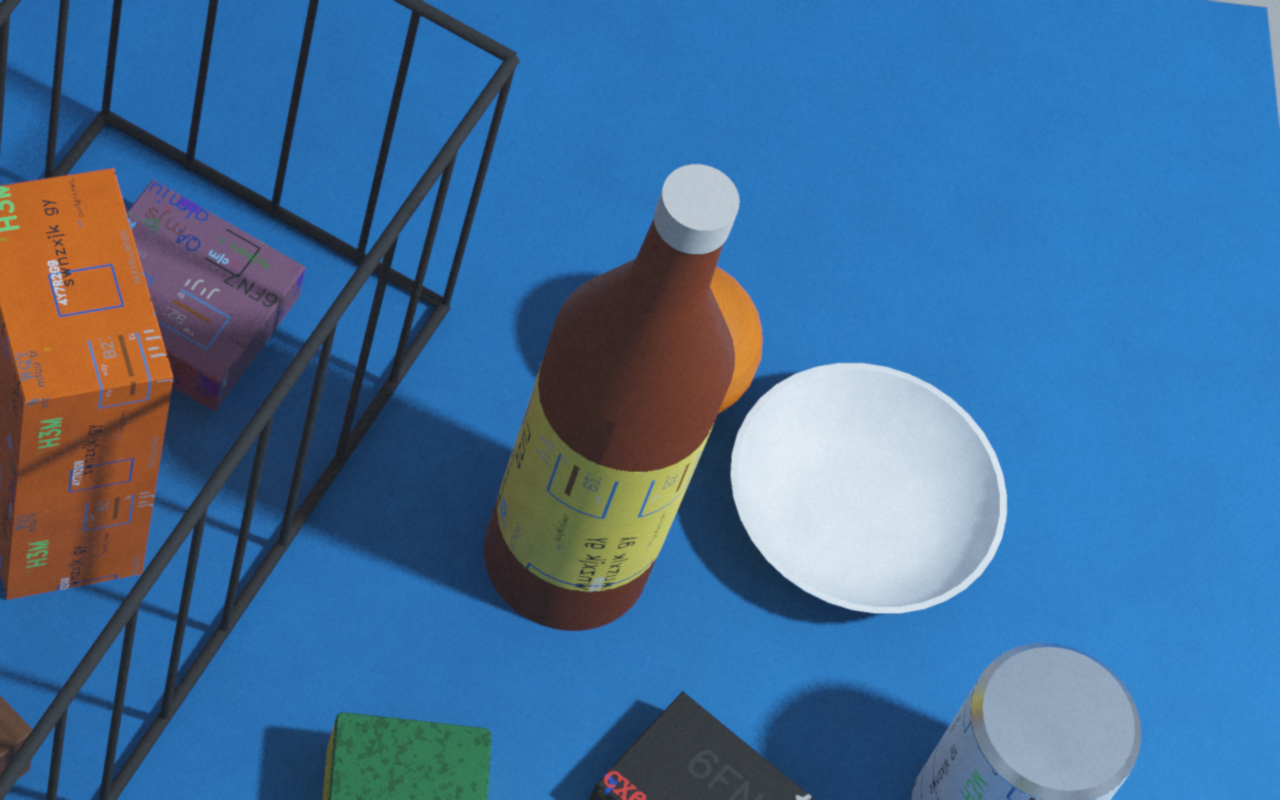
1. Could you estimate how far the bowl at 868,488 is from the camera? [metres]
1.69 metres
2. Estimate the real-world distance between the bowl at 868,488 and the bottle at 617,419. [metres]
0.25 metres
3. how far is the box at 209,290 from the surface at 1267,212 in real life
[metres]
0.54 metres
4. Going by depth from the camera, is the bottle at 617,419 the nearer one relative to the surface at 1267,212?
Yes
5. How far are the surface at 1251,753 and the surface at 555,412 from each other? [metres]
0.39 metres
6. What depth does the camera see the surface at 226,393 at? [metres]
1.65 metres
